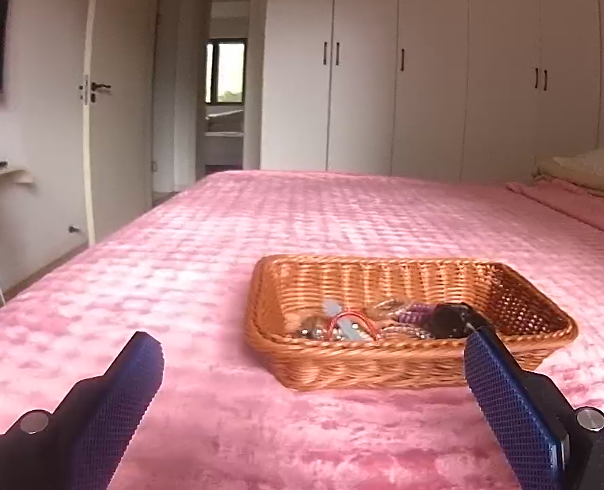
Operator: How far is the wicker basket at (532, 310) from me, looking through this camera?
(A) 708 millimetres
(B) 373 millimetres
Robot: B
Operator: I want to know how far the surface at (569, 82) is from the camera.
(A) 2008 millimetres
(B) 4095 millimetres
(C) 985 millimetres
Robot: A
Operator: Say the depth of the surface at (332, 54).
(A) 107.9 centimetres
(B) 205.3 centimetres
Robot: B
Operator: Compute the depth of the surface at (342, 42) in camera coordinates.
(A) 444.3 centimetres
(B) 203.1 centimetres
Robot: B
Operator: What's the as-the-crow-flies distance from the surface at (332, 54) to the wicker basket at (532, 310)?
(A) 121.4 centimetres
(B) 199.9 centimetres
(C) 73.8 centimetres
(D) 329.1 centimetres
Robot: B
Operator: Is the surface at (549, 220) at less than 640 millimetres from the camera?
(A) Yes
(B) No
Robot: B
